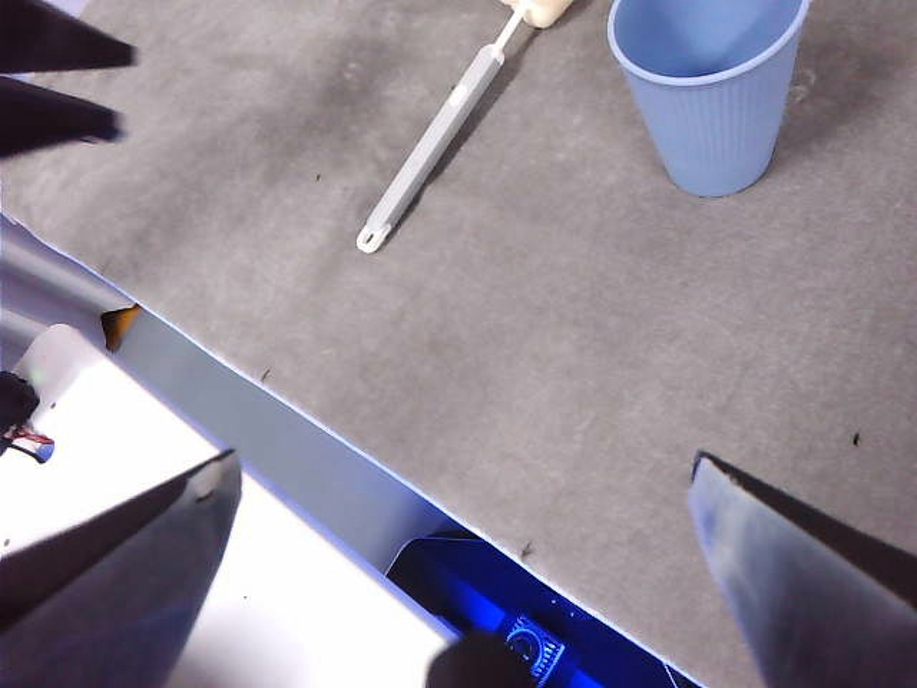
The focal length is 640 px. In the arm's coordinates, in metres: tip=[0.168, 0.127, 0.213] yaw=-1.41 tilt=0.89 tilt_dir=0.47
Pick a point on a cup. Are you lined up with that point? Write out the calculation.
Cup: at (709, 93)
Going straight down, the gripper lands at: (619, 580)
Error right in the image ≈ 0.071 m
Error up in the image ≈ 0.180 m
Image right, in the arm's axes = (cos(yaw), sin(yaw)) = (cos(-1.41), sin(-1.41)) = (0.160, -0.987)
Image up, in the arm's axes = (-sin(yaw), cos(yaw)) = (0.987, 0.160)
Move = error right × image right + error up × image up = 0.071 × (0.160, -0.987) + 0.180 × (0.987, 0.160) = (0.189, -0.041) m
Target = tip + move = (0.168, 0.127) + (0.189, -0.041) = (0.357, 0.086) m
Length of the move = √(0.189² + (-0.041)²) = 0.193 m
Lined up (within 0.02 m)? 0.193 ≥ 0.02, so no
